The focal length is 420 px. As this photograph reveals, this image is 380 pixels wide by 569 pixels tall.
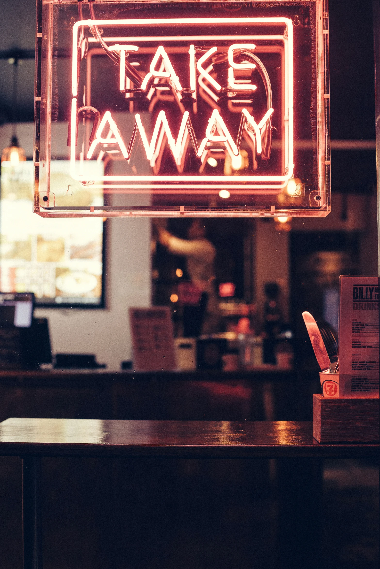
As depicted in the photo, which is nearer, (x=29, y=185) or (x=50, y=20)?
(x=50, y=20)

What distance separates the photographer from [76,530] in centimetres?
239

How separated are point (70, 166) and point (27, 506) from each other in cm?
139

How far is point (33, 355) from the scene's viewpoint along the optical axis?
8.29 ft

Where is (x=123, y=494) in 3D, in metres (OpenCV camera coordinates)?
(-0.38, 1.18, 2.38)

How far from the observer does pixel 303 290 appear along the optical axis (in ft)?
7.67

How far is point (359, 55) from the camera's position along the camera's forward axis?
2191mm

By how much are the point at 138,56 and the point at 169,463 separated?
219cm

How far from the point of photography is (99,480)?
2445 mm

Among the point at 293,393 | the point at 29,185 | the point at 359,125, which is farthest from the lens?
the point at 29,185

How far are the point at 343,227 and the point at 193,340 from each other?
3.62m

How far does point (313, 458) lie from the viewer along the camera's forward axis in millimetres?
1475

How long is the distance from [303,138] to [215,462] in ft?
6.17

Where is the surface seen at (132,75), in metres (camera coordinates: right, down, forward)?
(-0.26, -0.95, 1.93)

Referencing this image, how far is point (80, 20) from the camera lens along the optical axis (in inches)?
75.5

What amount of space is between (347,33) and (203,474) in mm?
2547

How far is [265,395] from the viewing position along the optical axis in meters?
2.69

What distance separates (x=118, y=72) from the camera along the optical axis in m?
1.97

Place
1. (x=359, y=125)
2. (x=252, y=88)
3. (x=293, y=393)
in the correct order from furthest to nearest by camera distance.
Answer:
(x=293, y=393)
(x=359, y=125)
(x=252, y=88)

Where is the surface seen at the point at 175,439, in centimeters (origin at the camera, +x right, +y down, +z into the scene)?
(-5, 57, 155)

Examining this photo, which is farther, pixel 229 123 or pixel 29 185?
pixel 29 185

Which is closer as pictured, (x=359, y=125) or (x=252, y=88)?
(x=252, y=88)

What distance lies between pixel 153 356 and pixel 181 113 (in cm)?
157
